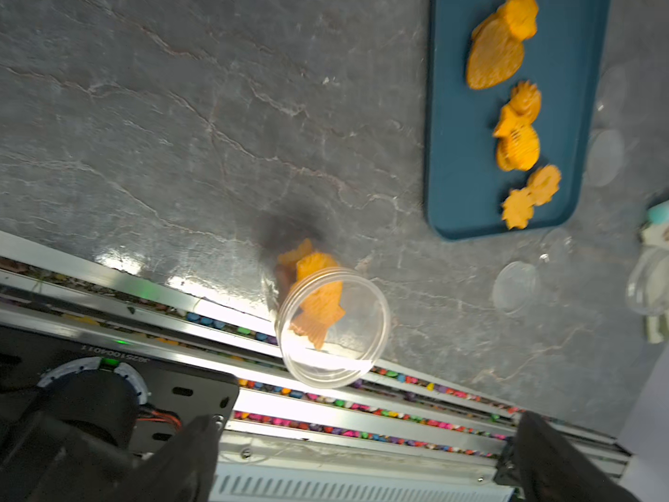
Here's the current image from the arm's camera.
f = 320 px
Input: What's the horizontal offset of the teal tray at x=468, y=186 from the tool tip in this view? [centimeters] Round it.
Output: 11 cm to the right
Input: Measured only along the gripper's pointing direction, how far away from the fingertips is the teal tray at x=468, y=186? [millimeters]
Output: roughly 257 mm
